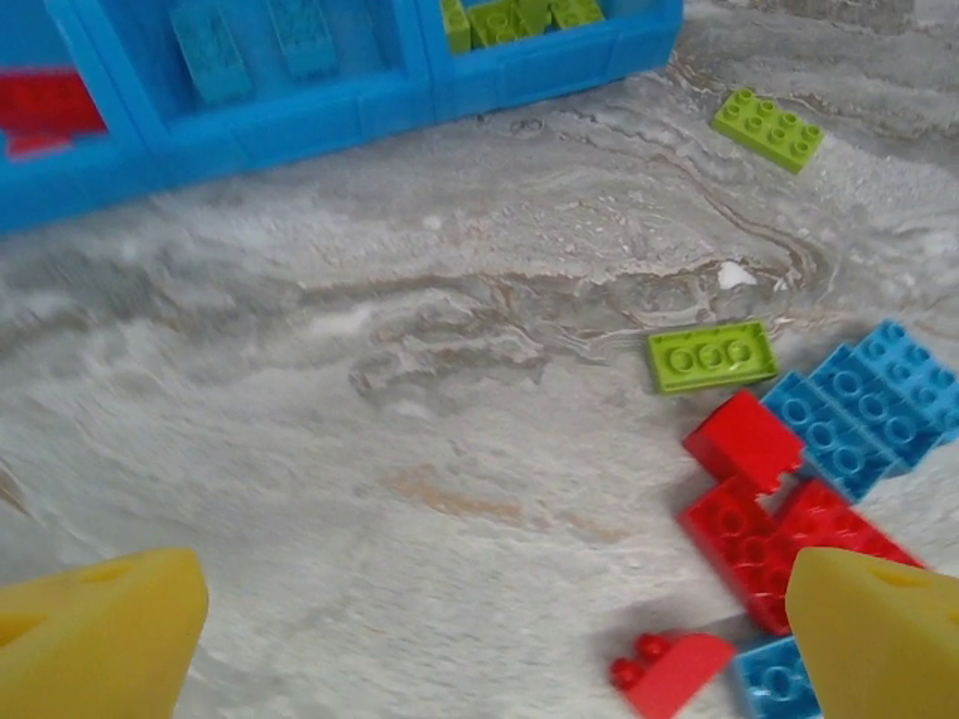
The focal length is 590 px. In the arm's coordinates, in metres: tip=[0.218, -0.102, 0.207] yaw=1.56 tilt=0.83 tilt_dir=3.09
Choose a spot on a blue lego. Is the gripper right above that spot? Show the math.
Blue lego: pixel (896, 426)
Where the gripper would land: (478, 593)
Gap right in the picture ~ 0.210 m
Gap up in the picture ~ 0.076 m
Picture right, in the arm's axes = (cos(yaw), sin(yaw)) = (cos(1.56), sin(1.56)) = (0.011, 1.000)
Picture up, in the arm's axes = (-sin(yaw), cos(yaw)) = (-1.000, 0.011)
Move = gap right * picture right + gap up * picture up = 0.210 * (0.011, 1.000) + 0.076 * (-1.000, 0.011) = (-0.074, 0.211) m
Target = tip + move = (0.218, -0.102) + (-0.074, 0.211) = (0.144, 0.109) m
Length of the move = sqrt((-0.074)**2 + 0.211**2) = 0.224 m
Lined up (within 0.02 m)? 0.224 >= 0.02, so no
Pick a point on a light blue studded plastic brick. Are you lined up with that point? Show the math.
Light blue studded plastic brick: pixel (841, 456)
Where the gripper would land: (478, 593)
Gap right in the picture ~ 0.178 m
Gap up in the picture ~ 0.062 m
Picture right, in the arm's axes = (cos(yaw), sin(yaw)) = (cos(1.56), sin(1.56)) = (0.011, 1.000)
Picture up, in the arm's axes = (-sin(yaw), cos(yaw)) = (-1.000, 0.011)
Move = gap right * picture right + gap up * picture up = 0.178 * (0.011, 1.000) + 0.062 * (-1.000, 0.011) = (-0.060, 0.179) m
Target = tip + move = (0.218, -0.102) + (-0.060, 0.179) = (0.158, 0.077) m
Length of the move = sqrt((-0.060)**2 + 0.179**2) = 0.189 m
Lined up (within 0.02 m)? 0.189 >= 0.02, so no
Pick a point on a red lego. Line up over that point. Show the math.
Red lego: pixel (670, 670)
Where the gripper would land: (478, 593)
Gap right in the picture ~ 0.078 m
Gap up in the picture ~ -0.030 m
Picture right, in the arm's axes = (cos(yaw), sin(yaw)) = (cos(1.56), sin(1.56)) = (0.011, 1.000)
Picture up, in the arm's axes = (-sin(yaw), cos(yaw)) = (-1.000, 0.011)
Move = gap right * picture right + gap up * picture up = 0.078 * (0.011, 1.000) + (-0.030) * (-1.000, 0.011) = (0.031, 0.078) m
Target = tip + move = (0.218, -0.102) + (0.031, 0.078) = (0.249, -0.024) m
Length of the move = sqrt(0.031**2 + 0.078**2) = 0.084 m
Lined up before the move (within 0.02 m)? 0.084 >= 0.02, so no
